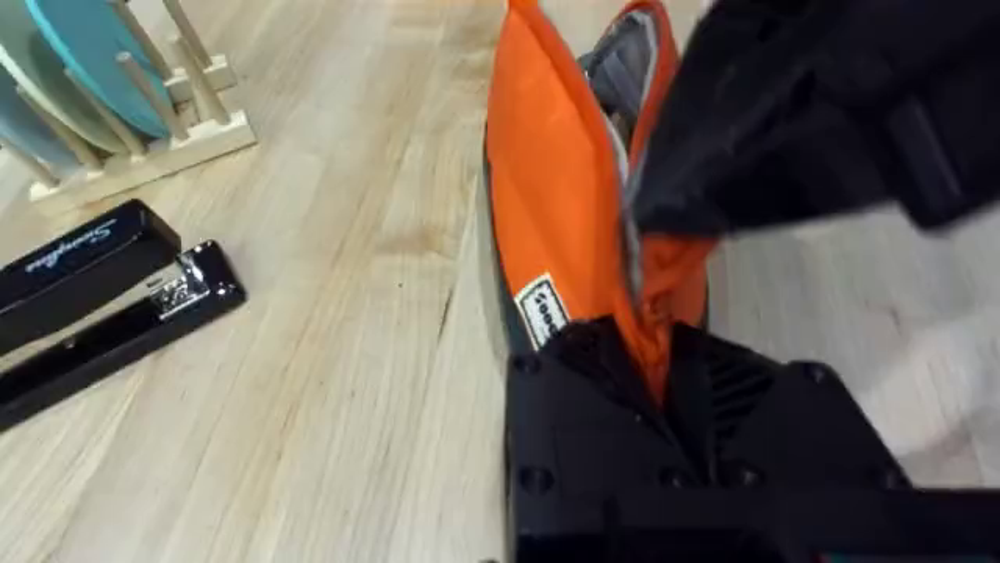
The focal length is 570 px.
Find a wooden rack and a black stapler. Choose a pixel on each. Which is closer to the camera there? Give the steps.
Wooden rack: pixel (203, 75), depth ≈ 32.4 cm
Black stapler: pixel (116, 260), depth ≈ 24.0 cm
Depths: 24.0 < 32.4
Closer to the camera: black stapler
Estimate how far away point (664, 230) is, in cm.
16.7
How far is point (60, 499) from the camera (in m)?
0.24
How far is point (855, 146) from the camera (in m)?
0.10
